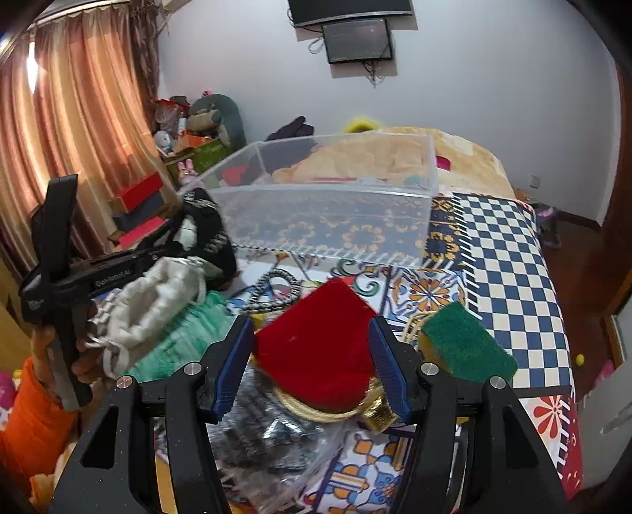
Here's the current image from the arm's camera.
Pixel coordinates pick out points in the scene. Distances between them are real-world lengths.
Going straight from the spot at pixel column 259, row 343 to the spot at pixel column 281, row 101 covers 176.9 cm.
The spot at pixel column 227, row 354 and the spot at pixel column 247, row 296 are 12.9 cm apart.
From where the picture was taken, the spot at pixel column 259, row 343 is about 11.2 cm away.
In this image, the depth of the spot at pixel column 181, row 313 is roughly 17.0 cm.
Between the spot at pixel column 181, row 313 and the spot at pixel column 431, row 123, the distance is 162.0 cm.
